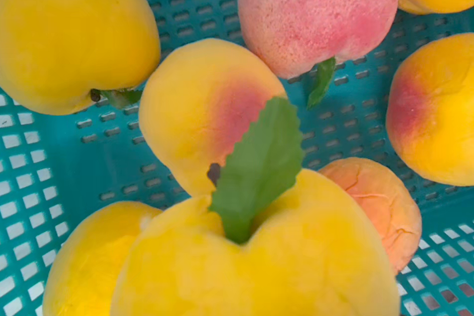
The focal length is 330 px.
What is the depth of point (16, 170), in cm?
17.9
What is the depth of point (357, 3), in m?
0.147
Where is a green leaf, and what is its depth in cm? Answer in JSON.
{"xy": [263, 163], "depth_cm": 7.8}
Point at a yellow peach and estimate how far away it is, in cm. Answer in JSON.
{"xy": [472, 86], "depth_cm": 15.6}
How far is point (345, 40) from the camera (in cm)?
15.3
